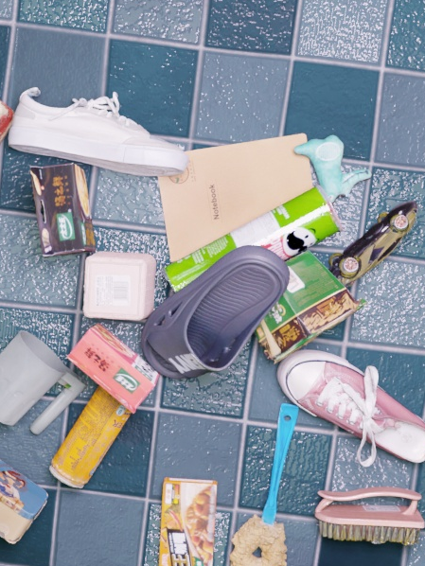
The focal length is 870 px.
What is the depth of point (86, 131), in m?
1.097
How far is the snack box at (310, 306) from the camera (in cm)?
113.5
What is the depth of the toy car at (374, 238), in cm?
115.8
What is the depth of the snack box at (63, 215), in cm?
112.7
